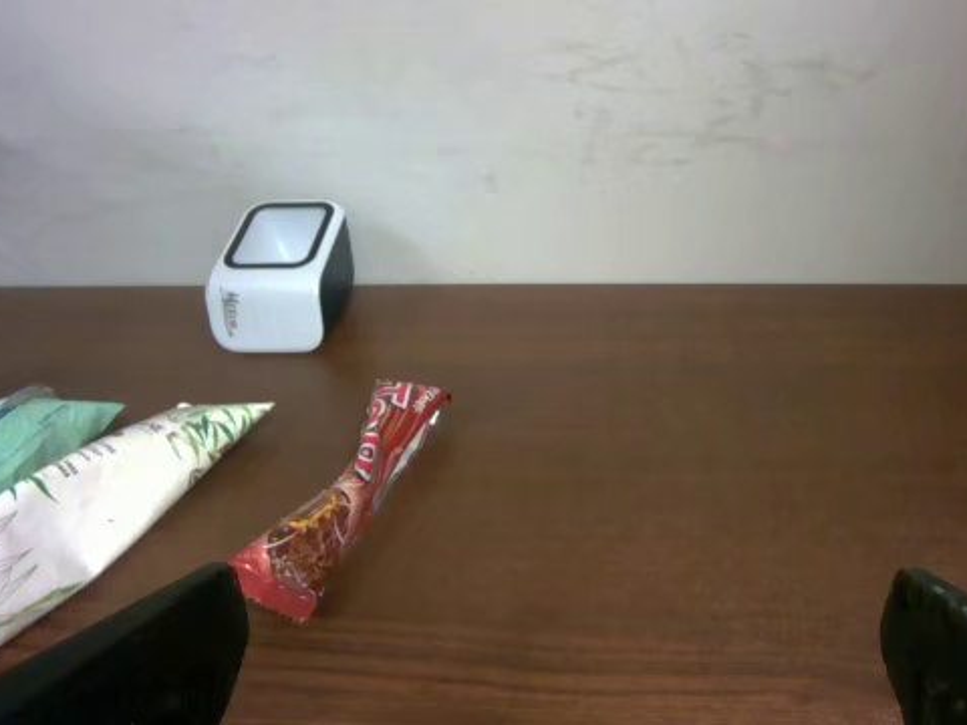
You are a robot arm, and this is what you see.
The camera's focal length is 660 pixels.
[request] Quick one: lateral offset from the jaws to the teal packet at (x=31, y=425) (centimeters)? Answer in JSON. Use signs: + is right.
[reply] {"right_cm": -31.1}
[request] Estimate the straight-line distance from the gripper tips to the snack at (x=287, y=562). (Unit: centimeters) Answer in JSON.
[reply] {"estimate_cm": 25.3}
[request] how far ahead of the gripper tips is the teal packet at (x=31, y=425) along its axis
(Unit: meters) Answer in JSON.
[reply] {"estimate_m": 0.254}
